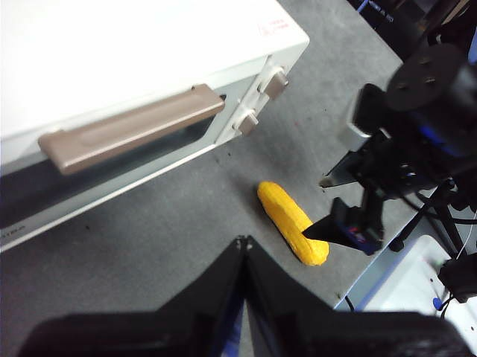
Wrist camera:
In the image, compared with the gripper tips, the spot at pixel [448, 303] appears lower.
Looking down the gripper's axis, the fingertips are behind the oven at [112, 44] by 0.161 metres.
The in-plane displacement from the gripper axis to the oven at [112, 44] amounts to 0.096 metres to the left and 0.076 metres up.
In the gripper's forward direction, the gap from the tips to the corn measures 0.294 metres.
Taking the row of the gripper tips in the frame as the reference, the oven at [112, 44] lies above it.
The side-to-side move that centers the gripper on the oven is 0.096 metres to the left.
